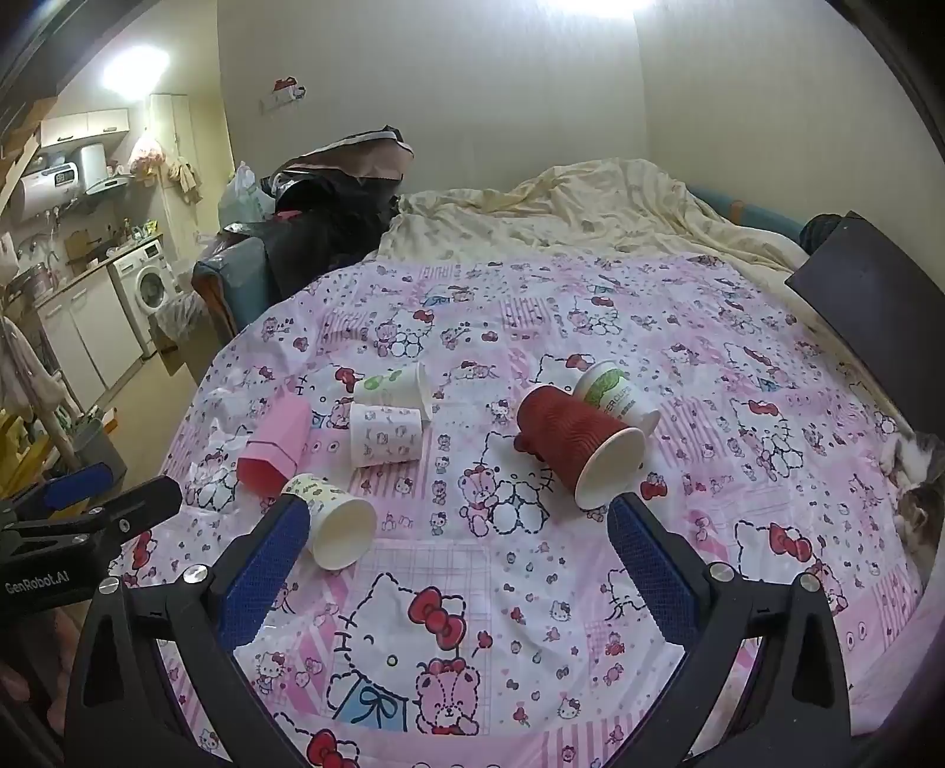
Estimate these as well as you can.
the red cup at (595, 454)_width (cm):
7.1
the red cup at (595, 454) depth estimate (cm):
27.6
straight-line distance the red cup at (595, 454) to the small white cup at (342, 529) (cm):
21.8
